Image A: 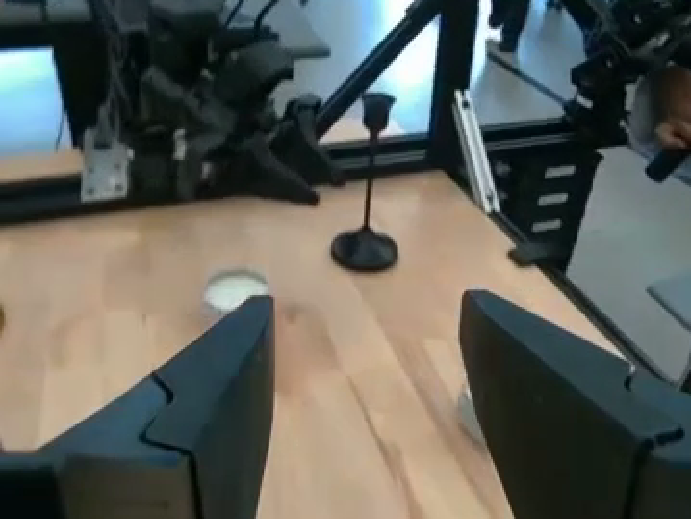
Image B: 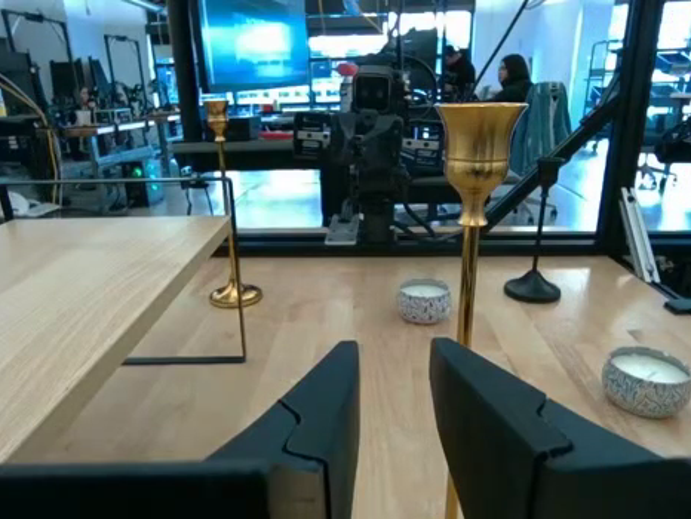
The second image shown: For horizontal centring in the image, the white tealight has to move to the left.
